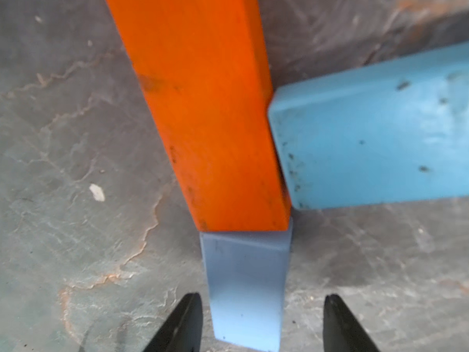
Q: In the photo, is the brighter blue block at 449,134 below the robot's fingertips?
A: No.
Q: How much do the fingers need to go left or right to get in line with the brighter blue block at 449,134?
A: Right: 3.7 centimeters.
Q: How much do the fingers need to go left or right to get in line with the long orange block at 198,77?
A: Left: 1.3 centimeters.
